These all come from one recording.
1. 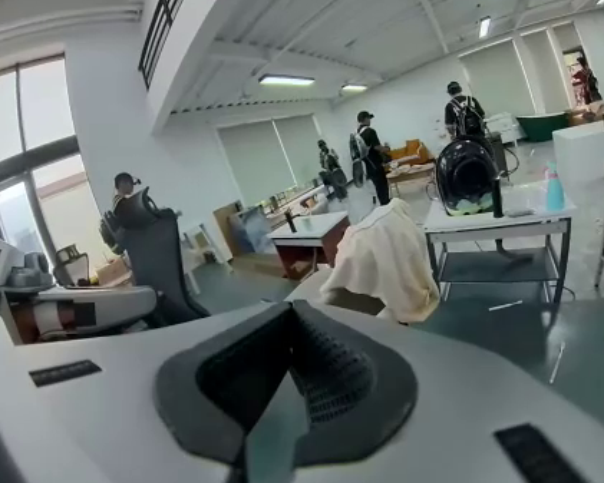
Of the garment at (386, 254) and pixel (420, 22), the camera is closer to the garment at (386, 254).
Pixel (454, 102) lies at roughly 218 cm from the camera.
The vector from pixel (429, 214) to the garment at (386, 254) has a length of 85 cm.
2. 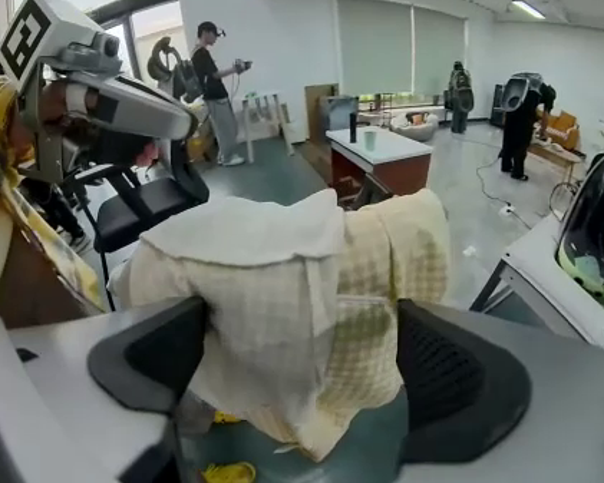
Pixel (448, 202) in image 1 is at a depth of 97 cm.
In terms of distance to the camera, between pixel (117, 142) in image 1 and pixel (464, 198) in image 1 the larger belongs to pixel (117, 142) in image 1.
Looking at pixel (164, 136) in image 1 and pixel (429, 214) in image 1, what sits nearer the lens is pixel (429, 214) in image 1.
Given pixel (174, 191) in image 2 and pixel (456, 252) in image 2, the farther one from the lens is pixel (456, 252) in image 2.
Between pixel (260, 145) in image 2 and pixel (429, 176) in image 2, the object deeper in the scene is pixel (260, 145) in image 2.
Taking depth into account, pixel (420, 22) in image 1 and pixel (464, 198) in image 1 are 385 cm apart.
